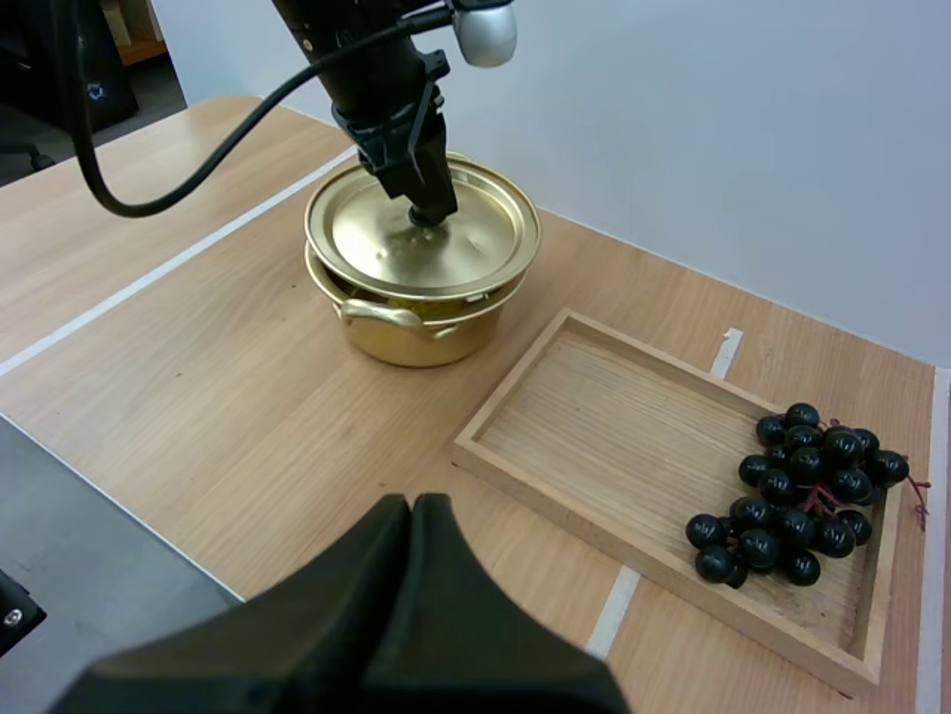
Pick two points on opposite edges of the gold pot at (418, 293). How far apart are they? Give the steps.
Real size: about 16.0 cm
Edges: (312, 276), (539, 248)
Size in pixels = sqrt((539 - 312)^2 + (276 - 248)^2) = 229 px
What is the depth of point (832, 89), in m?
0.40
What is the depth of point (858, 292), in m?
0.48
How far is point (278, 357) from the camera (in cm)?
43.8
